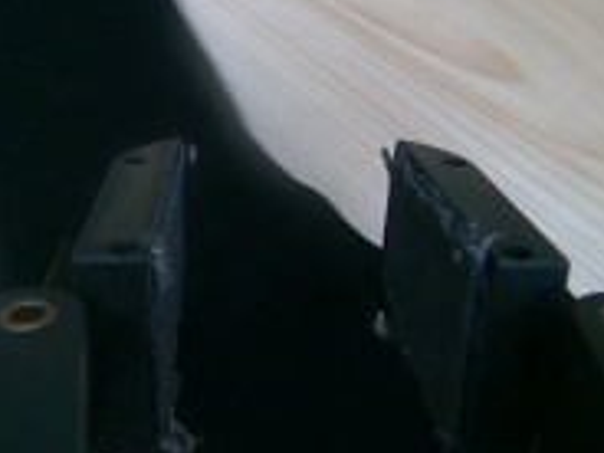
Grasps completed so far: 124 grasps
Query: Please tell me the depth of pixel (x=215, y=44) as seen from the camera. Measure in centimeters.
Result: ~19.3cm
Query: So how far away from us is pixel (x=592, y=411) in this picture? Measure in centimeters.
Result: ~6.8cm
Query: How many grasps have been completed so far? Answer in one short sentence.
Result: So far, 124 grasps have been completed.
Query: How far does the camera sit from the spot seen at (x=14, y=37)? Measure in centimeters.
Result: ~17.8cm
Query: I need the actual distance from the spot seen at (x=14, y=37) to pixel (x=559, y=320), not the on-screen one. Measure in centimeters.
Result: ~15.5cm
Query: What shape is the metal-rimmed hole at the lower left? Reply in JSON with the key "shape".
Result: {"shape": "round"}
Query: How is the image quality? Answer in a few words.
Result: Blurry, with dark areas lacking detail.
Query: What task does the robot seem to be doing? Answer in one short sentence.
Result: The open gripper seems to be reaching toward dark material on a wooden surface, perhaps to pick it up.
